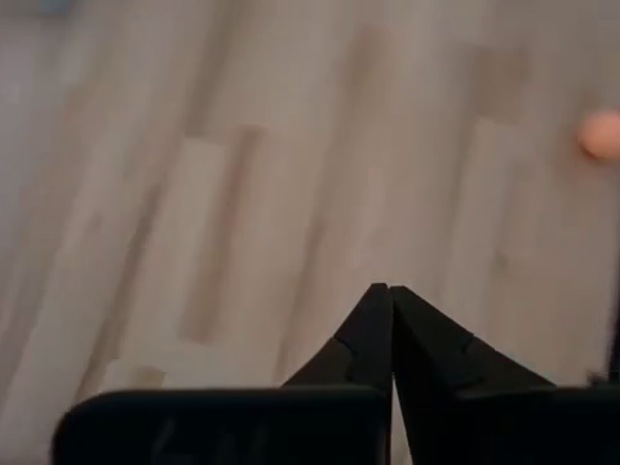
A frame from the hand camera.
the spot at pixel [295, 301] distance from lens:
39 centimeters
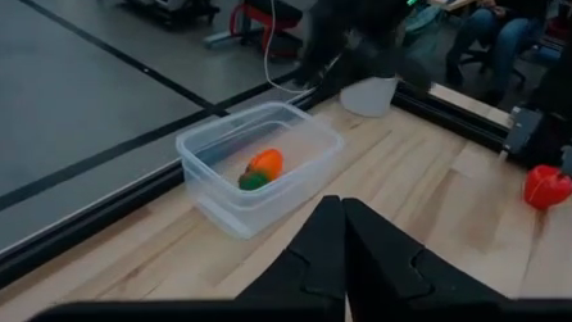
the spot at pixel [148, 46] distance from lens:
290 centimeters
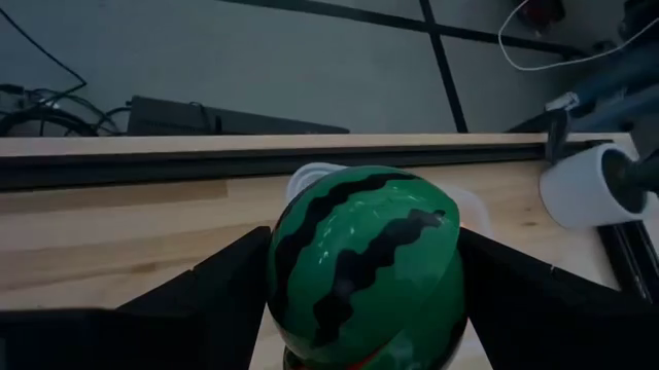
the spot at pixel [109, 257] distance from lens:
24 centimeters
